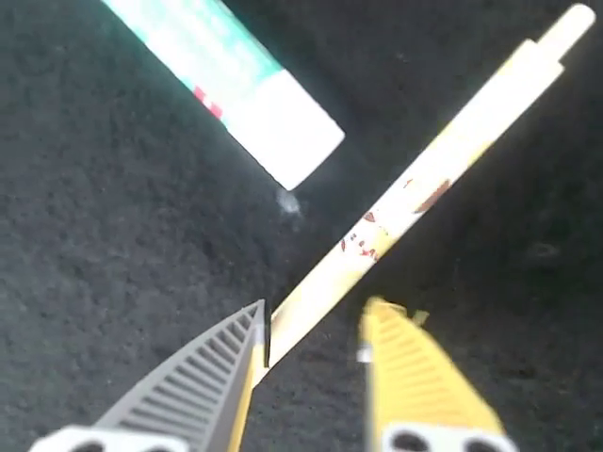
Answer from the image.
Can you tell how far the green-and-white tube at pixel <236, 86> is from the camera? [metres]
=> 0.11 metres.
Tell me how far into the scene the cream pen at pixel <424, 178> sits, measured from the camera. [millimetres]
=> 122 millimetres.
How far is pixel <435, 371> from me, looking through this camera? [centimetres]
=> 9 centimetres.
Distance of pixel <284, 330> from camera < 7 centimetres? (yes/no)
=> No.
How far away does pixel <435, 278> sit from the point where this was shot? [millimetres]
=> 135 millimetres.
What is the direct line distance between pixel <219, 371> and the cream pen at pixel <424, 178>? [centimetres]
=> 8 centimetres.
